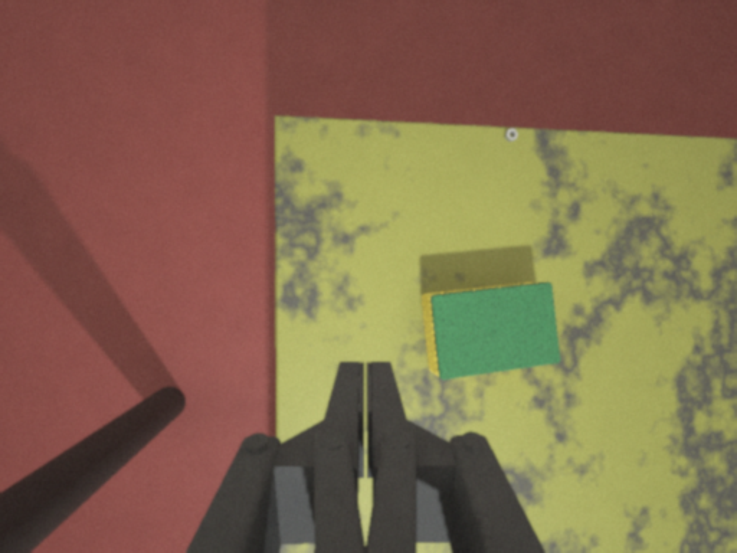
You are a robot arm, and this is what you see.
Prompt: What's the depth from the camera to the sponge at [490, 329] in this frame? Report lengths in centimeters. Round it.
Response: 30 centimeters

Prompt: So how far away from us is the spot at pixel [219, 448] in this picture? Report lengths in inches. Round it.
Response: 41 inches

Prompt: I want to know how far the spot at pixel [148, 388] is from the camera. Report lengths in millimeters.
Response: 1011 millimeters

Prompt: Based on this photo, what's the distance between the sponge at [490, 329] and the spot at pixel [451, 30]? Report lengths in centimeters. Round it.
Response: 120 centimeters

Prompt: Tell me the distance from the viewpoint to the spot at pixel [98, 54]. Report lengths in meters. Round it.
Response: 1.02 meters

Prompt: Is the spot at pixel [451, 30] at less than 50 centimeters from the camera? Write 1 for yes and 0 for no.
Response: 0

